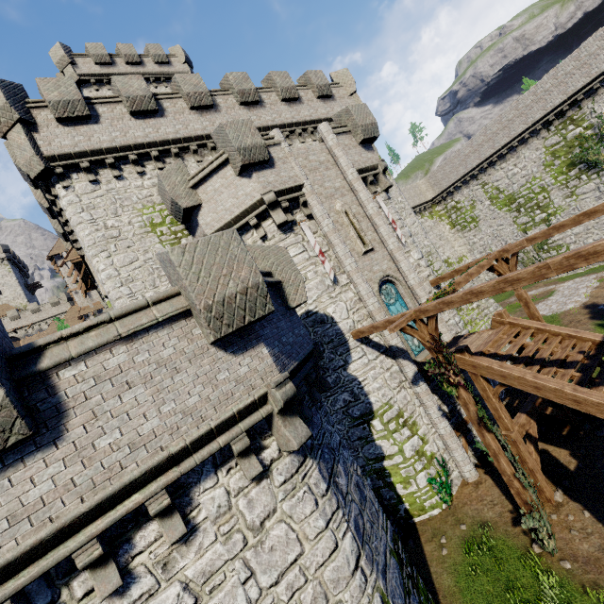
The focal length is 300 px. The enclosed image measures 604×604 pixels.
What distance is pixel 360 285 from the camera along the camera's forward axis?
12883 millimetres

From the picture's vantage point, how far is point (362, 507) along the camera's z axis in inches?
297

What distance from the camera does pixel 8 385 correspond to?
13.5 feet

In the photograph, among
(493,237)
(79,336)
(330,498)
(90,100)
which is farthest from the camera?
(493,237)

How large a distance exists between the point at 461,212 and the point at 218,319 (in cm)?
3683

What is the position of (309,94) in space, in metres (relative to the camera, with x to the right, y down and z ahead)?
(0.48, -13.92, 20.30)

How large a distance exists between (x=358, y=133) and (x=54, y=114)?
1356cm

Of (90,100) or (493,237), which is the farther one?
(493,237)

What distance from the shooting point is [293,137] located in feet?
62.6

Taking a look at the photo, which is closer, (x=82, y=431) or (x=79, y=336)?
(x=82, y=431)

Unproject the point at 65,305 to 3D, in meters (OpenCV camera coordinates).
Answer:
(-44.18, 0.62, 56.44)

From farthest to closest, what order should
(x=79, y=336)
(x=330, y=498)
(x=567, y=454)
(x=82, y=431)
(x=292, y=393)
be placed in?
(x=567, y=454) > (x=330, y=498) > (x=292, y=393) > (x=79, y=336) > (x=82, y=431)

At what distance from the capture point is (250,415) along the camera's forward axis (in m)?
5.77

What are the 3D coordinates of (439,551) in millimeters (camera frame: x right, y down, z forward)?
(4764, 8660, 10477)

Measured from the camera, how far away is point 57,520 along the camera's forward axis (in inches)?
165

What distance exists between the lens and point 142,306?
5.41m

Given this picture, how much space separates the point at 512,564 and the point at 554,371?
5823mm

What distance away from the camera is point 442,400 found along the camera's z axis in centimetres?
1355

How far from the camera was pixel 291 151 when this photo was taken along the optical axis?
1329 cm

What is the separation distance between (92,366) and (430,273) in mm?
14963

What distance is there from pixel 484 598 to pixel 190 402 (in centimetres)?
1016

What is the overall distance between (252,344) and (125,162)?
13153mm

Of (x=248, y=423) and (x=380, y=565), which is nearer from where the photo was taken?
(x=248, y=423)
